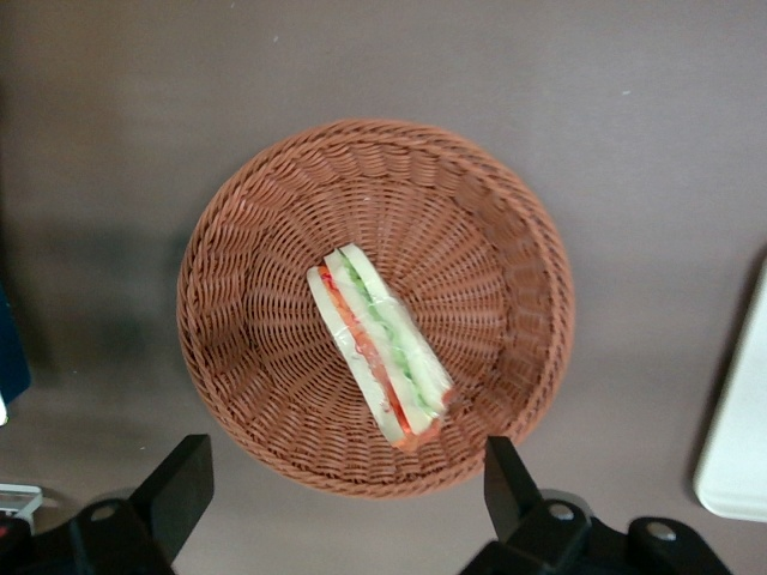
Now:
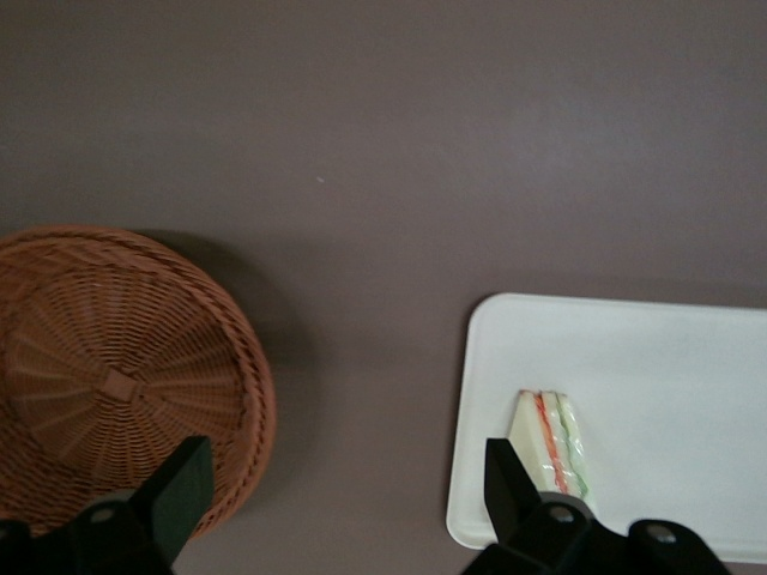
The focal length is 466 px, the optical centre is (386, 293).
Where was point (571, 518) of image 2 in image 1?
on the gripper
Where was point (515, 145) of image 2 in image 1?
out of view
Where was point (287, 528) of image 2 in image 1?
hidden
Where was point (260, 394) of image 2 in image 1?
[560, 326]
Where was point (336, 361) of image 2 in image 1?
[603, 301]
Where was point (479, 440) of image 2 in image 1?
[746, 398]
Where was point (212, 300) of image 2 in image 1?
[530, 213]
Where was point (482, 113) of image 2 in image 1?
out of view
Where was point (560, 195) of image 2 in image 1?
out of view
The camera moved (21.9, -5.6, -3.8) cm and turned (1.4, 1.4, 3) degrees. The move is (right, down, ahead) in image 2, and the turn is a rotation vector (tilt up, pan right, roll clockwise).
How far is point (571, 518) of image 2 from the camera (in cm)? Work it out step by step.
Match in image 1: it moves with the camera, so can't triangulate
Depth by eye ≈ 10.1 cm
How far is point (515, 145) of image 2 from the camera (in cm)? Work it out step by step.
Match in image 1: out of view, so can't triangulate
Depth by eye ≈ 38.8 cm
